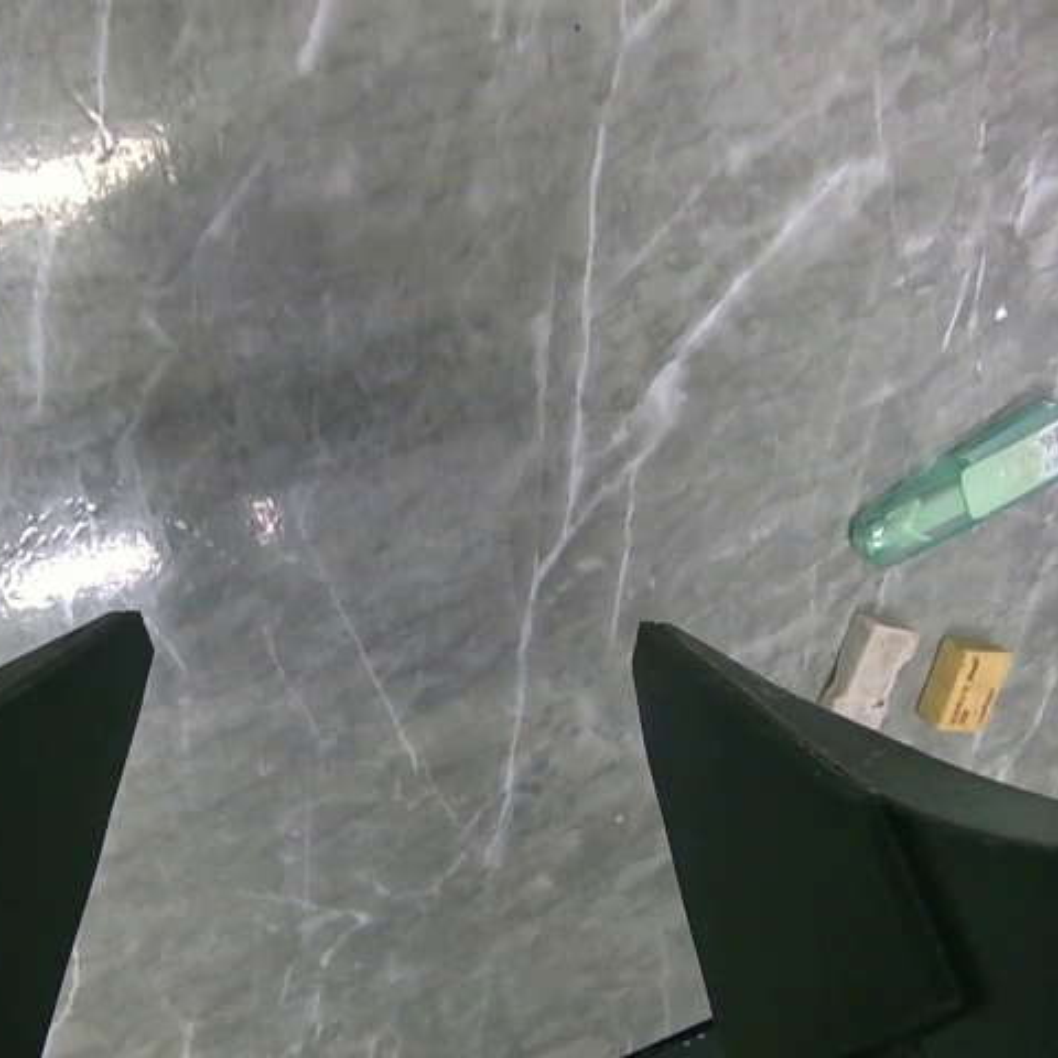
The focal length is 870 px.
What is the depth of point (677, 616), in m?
0.28
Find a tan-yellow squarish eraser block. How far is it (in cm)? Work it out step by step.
Position in the image: (962, 688)
Edges: (947, 729), (980, 643)
Size in the image = √((980 − 947)² + (729 − 643)²) = 92 px
Actual size ≈ 3.4 cm
Distance = focal length × actual size / size in the image = 870 × 3.4 / 92 = 32.2 cm
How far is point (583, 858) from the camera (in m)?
0.30
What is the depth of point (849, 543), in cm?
28.9
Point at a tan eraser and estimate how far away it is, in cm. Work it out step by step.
Position in the image: (878, 649)
Edges: (838, 654), (894, 681)
Size in the image = √((894 − 838)² + (681 − 654)²) = 62 px
Actual size ≈ 2.0 cm
Distance = focal length × actual size / size in the image = 870 × 2.0 / 62 = 28.1 cm
